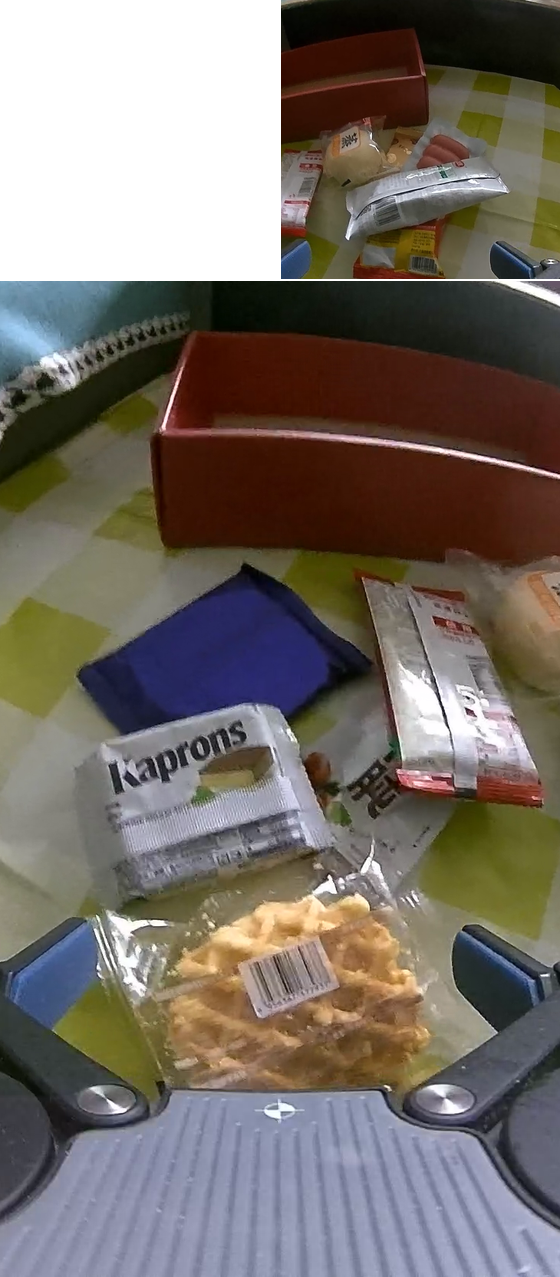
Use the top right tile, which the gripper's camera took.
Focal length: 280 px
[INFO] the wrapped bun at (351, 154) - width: 6.0 cm
